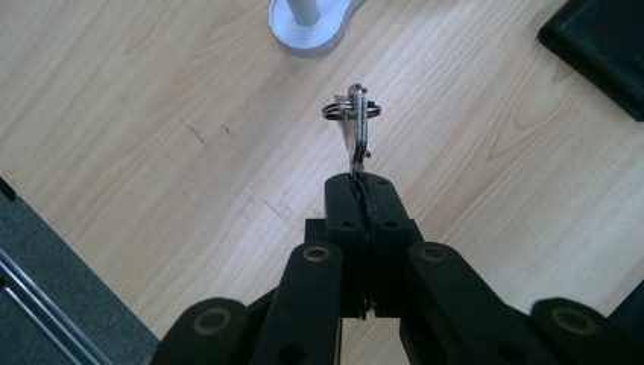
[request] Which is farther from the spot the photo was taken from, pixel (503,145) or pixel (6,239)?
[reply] Pixel (6,239).
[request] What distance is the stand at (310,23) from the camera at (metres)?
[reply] 0.246 m.
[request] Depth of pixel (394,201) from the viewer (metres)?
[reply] 0.090 m.
